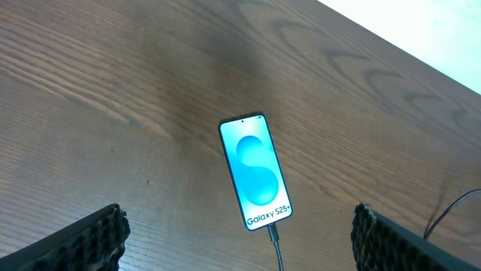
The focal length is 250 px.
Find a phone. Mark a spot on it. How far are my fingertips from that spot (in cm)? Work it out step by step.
Where the fingertips would meet: pixel (239, 222), depth ~ 9.5 cm
Phone: pixel (248, 144), depth ~ 36.0 cm
Ahead = object depth - fingertip depth = 36.0 - 9.5 = 26.5 cm
Right of the fingertips ~ 1.0 cm
Down from the fingertips ~ -2.2 cm
Total distance = sqrt(ahead**2 + right**2 + down**2) = sqrt(26.5**2 + 1.0**2 + (-2.2)**2) = 26.6 cm
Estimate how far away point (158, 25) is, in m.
0.359
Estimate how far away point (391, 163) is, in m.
0.445
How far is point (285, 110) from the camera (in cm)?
39.8
